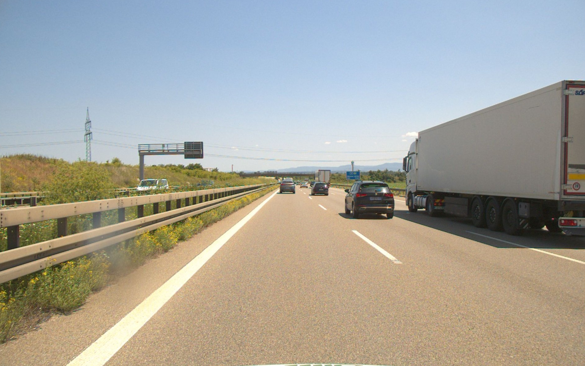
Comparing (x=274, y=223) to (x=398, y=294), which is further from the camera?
(x=274, y=223)

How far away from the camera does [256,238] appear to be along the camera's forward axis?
1379 centimetres

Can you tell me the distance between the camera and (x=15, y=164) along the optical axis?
64795mm

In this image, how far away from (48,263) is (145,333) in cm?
180

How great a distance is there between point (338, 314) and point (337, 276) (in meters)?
2.37

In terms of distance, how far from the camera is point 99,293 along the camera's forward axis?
6.84 m

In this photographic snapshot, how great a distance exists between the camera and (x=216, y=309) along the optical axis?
6.18 m

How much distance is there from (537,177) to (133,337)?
12.1m

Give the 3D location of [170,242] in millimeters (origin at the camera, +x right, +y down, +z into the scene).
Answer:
(-2631, 1222, 10807)

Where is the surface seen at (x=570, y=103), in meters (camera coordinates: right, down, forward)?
(6.82, -1.86, 12.13)

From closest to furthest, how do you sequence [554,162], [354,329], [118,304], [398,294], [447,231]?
[354,329], [118,304], [398,294], [554,162], [447,231]

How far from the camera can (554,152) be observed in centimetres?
1285

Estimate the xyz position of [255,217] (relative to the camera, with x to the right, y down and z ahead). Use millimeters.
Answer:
(-1649, 1452, 22264)

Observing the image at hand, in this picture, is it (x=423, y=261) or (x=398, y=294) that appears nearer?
(x=398, y=294)

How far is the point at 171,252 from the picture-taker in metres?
10.9

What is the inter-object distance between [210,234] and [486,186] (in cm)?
951

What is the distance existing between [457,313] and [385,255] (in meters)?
4.78

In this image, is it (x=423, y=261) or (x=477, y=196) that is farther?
(x=477, y=196)

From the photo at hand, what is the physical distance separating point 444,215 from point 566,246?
9.05 meters

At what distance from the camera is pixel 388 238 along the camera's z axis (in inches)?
553

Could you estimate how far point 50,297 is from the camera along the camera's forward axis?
18.9 feet

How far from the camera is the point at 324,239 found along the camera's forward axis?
13.9 m

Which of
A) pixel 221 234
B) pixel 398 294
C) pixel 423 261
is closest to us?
pixel 398 294
